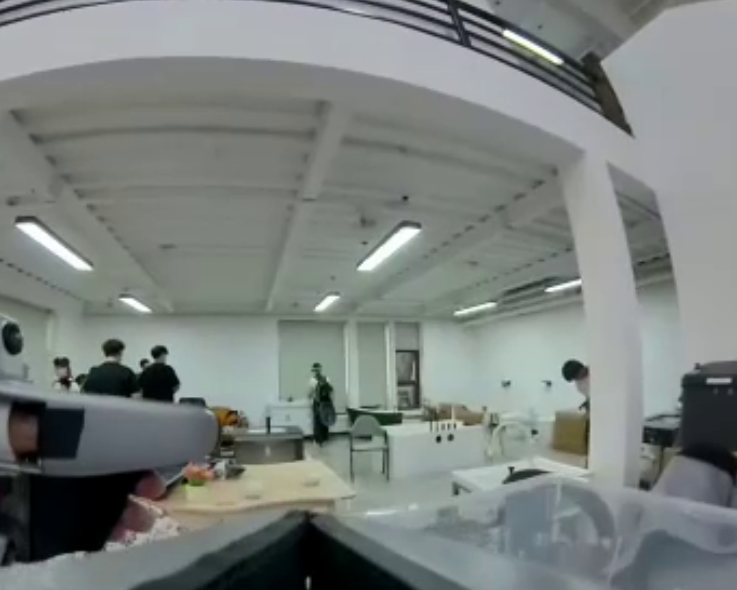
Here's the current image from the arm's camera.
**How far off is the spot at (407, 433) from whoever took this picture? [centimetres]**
404.3 cm

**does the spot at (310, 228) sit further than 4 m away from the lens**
No

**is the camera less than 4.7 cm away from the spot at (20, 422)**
No

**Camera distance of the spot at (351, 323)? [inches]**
205.3 in

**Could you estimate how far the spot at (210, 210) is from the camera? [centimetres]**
271.4 cm

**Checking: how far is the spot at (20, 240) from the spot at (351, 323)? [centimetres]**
456.2 cm

